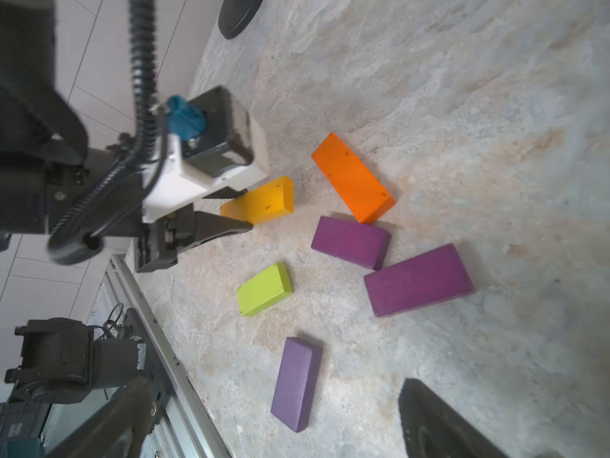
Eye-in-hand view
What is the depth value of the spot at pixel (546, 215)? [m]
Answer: about 0.164 m
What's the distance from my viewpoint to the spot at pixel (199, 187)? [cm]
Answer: about 14.9 cm
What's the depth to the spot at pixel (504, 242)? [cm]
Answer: about 17.1 cm
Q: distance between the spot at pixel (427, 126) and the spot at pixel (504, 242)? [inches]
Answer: about 3.9 in
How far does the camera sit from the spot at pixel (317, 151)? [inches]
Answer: about 10.2 in
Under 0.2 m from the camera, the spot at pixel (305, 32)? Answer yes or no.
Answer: no
